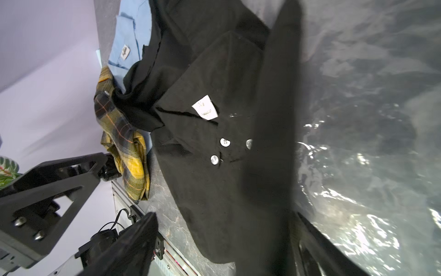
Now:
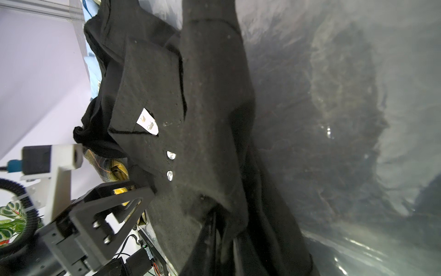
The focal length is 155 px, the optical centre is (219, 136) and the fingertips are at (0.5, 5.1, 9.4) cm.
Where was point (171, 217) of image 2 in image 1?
[206, 196]
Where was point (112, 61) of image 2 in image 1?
[169, 31]
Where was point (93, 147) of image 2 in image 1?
[128, 114]
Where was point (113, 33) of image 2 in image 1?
[181, 5]
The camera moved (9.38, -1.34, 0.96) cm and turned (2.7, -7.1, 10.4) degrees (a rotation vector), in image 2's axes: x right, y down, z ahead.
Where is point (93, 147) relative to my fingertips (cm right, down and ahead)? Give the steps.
In image 1: (128, 114)
Lens distortion: small
Corrected for the turn = (128, 114) rotated by (-2.7, 7.1, -10.4) degrees = (151, 137)
Shift in x = 151 − 93 = 58 px
Pixels from centre = 151 − 219 = -68 px
Depth = (focal length × move right − pixels from centre × move ahead) ÷ shift = (155 × 9.38 − (-68) × 0.96) ÷ 58 = (1453.9 − (-65.28)) ÷ 58 = 1519.18 ÷ 58 = 26.2 cm
Right of the camera ≈ -21.4 cm
Down from the camera ≈ 1.7 cm
Offset = (right, down, depth) − fingertips = (-21.4, 1.7, 26.2) − (0.5, 5.1, 9.4) = (-21.9, -3.4, 16.8) cm
Would closing now pinch that exact spot? no
